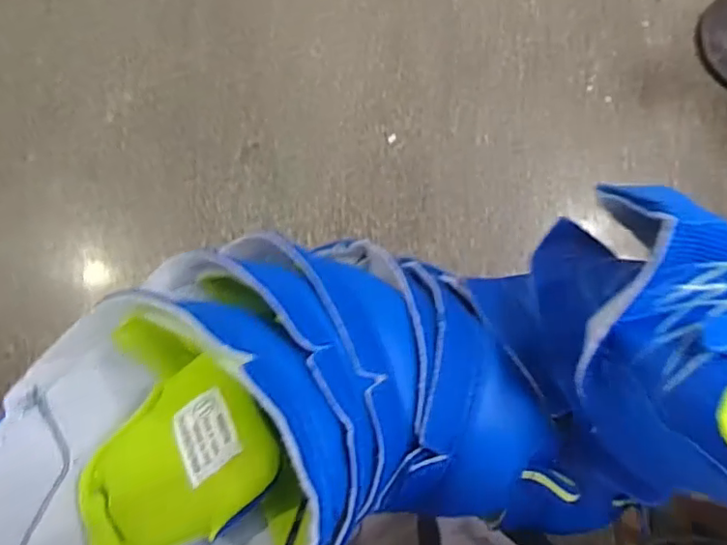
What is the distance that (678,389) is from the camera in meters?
0.204

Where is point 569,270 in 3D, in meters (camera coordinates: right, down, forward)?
(0.093, -0.001, 0.257)

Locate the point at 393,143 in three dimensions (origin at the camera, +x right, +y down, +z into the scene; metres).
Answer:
(0.082, -0.334, 1.511)

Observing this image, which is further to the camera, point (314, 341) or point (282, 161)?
point (282, 161)

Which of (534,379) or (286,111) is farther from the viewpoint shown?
(286,111)

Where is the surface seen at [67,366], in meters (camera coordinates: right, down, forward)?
(-0.132, 0.042, 0.275)

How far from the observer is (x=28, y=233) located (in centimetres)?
150.3

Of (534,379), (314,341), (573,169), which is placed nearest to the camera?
(314,341)

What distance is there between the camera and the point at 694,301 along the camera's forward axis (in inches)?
8.83

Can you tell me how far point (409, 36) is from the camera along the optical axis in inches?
62.77

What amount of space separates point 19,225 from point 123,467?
1452 mm

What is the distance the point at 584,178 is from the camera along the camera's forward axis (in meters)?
1.461

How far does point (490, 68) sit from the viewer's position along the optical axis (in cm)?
155.0

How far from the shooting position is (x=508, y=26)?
1.594 m

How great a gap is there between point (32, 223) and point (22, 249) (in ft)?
0.223

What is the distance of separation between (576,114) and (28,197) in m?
1.402

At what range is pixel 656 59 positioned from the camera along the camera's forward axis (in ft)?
5.029

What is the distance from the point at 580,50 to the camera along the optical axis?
1.557 metres

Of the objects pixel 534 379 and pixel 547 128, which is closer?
pixel 534 379

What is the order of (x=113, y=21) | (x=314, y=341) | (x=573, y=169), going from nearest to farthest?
(x=314, y=341), (x=573, y=169), (x=113, y=21)

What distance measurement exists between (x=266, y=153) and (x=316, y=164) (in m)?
0.132

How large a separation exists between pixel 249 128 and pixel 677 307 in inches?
56.24

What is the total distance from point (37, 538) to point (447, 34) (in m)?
1.582
